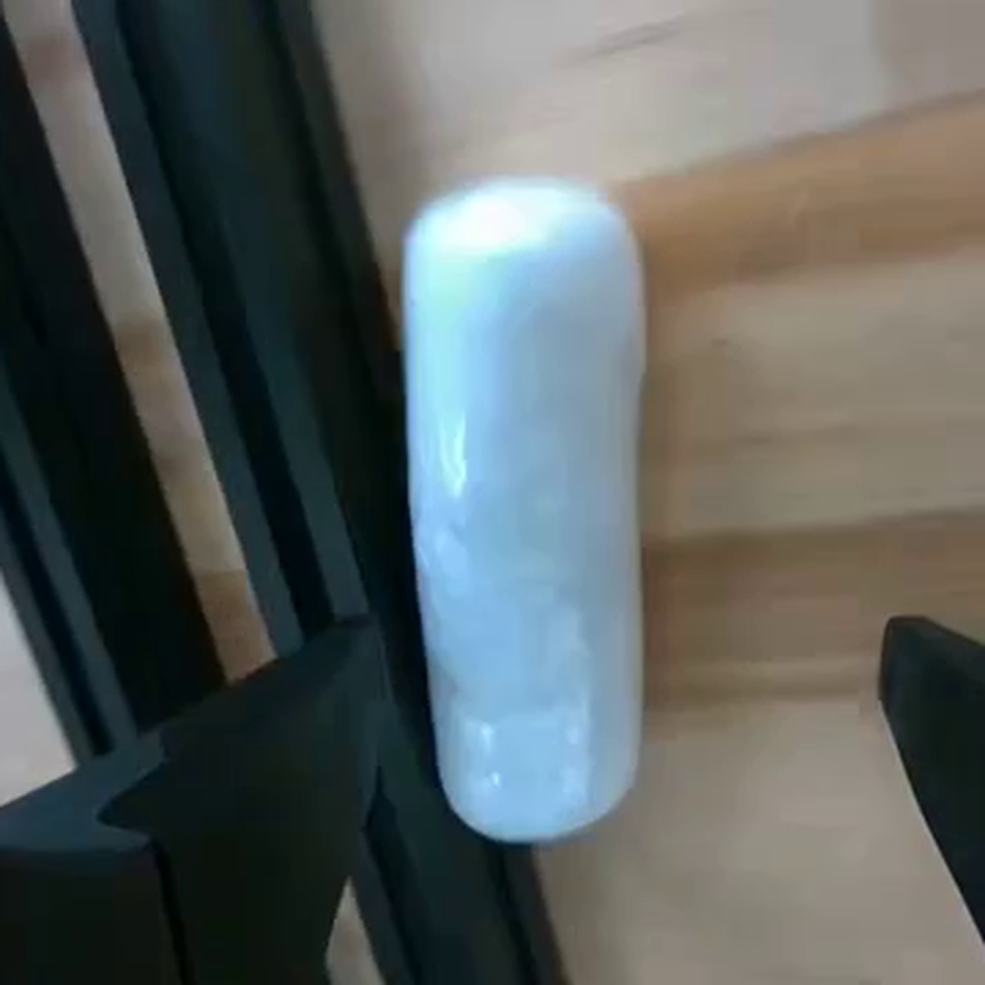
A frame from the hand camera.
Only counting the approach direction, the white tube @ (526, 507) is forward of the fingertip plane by 0.008 m.
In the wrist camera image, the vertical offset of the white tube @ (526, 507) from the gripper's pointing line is 0.017 m up.
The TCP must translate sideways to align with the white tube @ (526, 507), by 0.014 m to the left.
